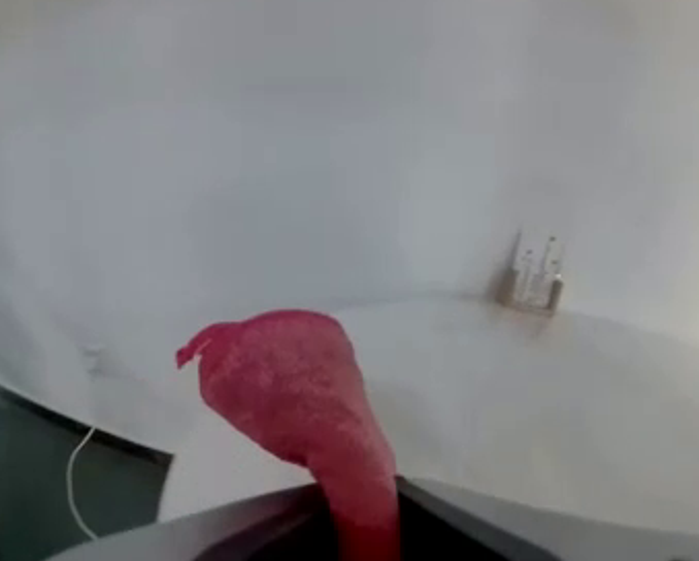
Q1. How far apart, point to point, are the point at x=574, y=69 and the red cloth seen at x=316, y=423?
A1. The distance separating the point at x=574, y=69 and the red cloth seen at x=316, y=423 is roughly 61.5 centimeters.

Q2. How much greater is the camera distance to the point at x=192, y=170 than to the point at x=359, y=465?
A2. The distance from the camera to the point at x=192, y=170 minus the distance to the point at x=359, y=465 comes out to 44.8 centimeters.

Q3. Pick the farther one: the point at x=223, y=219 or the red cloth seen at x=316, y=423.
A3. Of the point at x=223, y=219 and the red cloth seen at x=316, y=423, the one farther from the camera is the point at x=223, y=219.

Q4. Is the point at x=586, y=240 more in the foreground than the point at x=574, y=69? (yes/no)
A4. No.

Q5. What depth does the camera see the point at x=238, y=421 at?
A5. The distance from the camera to the point at x=238, y=421 is 10.0 centimeters.

